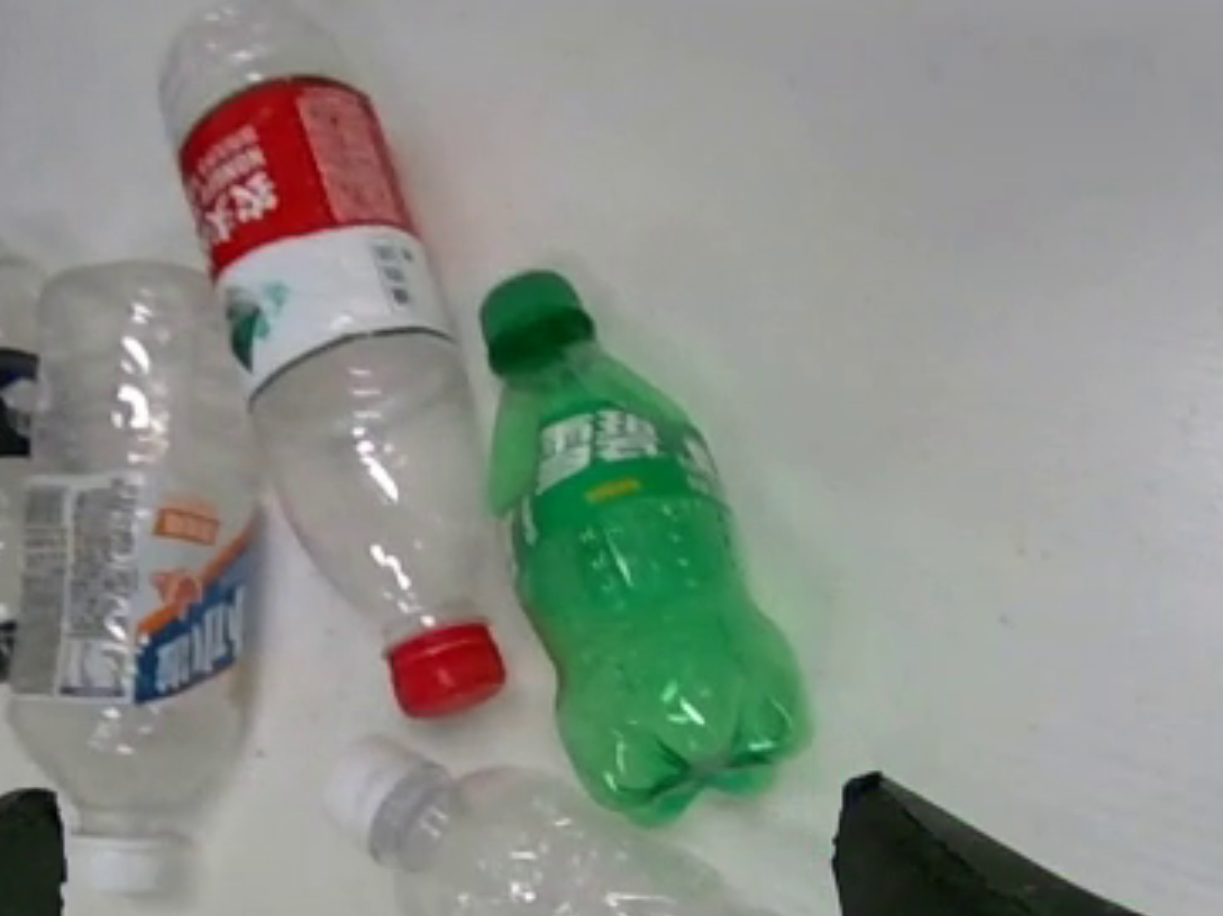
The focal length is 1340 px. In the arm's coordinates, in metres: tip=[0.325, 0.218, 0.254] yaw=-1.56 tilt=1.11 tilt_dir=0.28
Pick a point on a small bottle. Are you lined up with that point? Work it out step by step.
Small bottle: at (139, 496)
Going straight down, the gripper lands at: (893, 836)
Offset right in the image ≈ -0.200 m
Offset up in the image ≈ 0.104 m
Image right, in the arm's axes = (cos(yaw), sin(yaw)) = (cos(-1.56), sin(-1.56)) = (0.011, -1.000)
Image up, in the arm's axes = (-sin(yaw), cos(yaw)) = (1.000, 0.011)
Move = offset right × image right + offset up × image up = -0.200 × (0.011, -1.000) + 0.104 × (1.000, 0.011) = (0.102, 0.201) m
New position = tip + move = (0.325, 0.218) + (0.102, 0.201) = (0.427, 0.419) m
Length of the move = √(0.102² + 0.201²) = 0.225 m
Lined up (within 0.02 m)? 0.225 ≥ 0.02, so no
